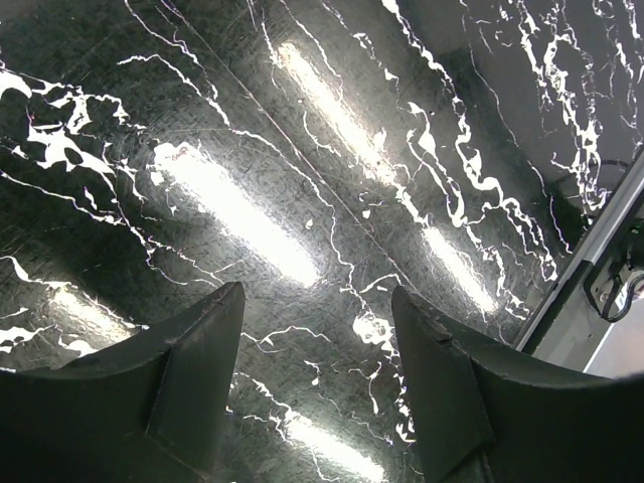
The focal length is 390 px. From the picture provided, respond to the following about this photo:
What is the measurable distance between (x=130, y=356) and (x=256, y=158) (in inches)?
7.42

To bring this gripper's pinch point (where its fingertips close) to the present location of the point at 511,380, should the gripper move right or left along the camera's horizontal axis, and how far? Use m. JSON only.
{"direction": "right", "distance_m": 0.033}

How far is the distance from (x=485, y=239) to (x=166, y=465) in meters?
0.35

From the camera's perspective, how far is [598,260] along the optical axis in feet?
1.59

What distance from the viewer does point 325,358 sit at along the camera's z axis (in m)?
0.31

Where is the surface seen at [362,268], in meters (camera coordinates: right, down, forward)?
(0.031, 0.018, 0.309)

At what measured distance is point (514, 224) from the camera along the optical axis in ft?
1.29

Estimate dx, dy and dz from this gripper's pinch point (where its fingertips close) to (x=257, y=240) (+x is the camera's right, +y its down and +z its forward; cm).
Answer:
(-4.2, -2.2, 11.2)

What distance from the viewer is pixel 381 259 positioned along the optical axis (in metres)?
0.32

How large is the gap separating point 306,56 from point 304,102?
0.093 feet

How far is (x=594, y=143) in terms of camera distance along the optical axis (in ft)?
1.43

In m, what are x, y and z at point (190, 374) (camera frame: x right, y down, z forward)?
(-0.032, 0.031, 0.093)

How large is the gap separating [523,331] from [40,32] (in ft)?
1.58

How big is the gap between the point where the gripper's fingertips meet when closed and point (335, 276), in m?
0.15

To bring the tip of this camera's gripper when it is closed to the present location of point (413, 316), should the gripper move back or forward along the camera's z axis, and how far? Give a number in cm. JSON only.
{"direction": "back", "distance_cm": 2.7}

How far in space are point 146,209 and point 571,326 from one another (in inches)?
19.74

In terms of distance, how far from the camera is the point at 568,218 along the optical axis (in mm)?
440

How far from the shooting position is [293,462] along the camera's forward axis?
0.31 metres

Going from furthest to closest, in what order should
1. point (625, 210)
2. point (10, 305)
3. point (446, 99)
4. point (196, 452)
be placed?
point (625, 210) → point (446, 99) → point (10, 305) → point (196, 452)

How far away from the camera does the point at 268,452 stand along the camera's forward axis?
29.8cm

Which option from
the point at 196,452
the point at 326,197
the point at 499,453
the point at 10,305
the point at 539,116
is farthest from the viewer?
the point at 539,116

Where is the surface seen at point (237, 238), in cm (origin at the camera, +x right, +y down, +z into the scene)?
(-5.5, -0.4, 25.4)

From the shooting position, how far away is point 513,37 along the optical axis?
13.51 inches

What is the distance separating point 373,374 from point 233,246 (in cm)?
17.2

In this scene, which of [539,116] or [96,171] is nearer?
[96,171]

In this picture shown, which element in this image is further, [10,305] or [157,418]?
[10,305]

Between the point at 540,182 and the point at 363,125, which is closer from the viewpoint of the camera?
the point at 363,125
